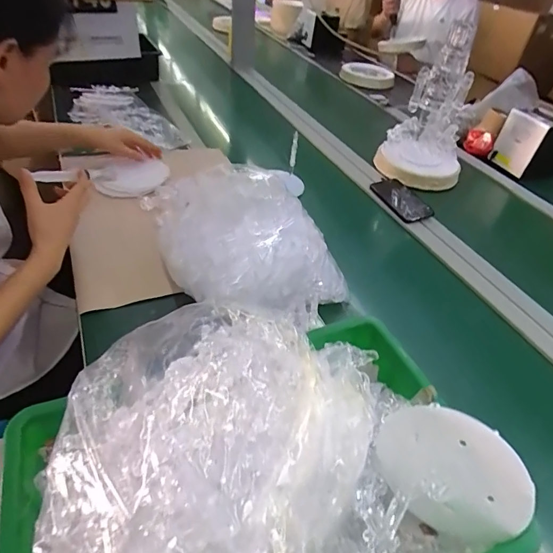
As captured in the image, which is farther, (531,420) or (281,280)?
(531,420)

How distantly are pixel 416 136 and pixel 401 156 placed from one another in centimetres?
8.7

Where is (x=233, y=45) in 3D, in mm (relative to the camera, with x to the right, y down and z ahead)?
(-149, -791, 1380)

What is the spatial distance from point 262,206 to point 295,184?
11.21 inches

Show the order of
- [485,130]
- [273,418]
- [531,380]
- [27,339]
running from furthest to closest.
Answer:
[531,380] → [485,130] → [27,339] → [273,418]

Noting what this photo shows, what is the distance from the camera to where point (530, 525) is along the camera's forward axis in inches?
13.29

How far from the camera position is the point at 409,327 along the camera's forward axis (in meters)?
1.380

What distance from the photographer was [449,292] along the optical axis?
1.292 meters

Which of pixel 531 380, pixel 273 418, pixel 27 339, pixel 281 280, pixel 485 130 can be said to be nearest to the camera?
pixel 273 418

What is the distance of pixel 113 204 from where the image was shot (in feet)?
2.683

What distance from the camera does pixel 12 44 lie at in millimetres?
509

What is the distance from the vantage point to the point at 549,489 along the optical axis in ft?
4.122

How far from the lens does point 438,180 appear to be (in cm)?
96.3

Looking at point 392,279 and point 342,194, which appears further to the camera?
point 392,279

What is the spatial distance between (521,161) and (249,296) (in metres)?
0.881

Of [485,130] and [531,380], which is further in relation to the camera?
[531,380]

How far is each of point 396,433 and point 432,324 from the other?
1044mm

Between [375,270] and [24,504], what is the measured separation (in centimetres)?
110.2

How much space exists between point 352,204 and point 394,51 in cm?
97.8

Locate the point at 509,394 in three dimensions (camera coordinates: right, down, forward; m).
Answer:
(0.771, 0.392, 1.333)

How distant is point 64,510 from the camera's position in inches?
11.32

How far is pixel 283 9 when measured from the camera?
68.92 inches

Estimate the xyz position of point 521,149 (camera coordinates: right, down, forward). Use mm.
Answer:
(613, -319, 1007)
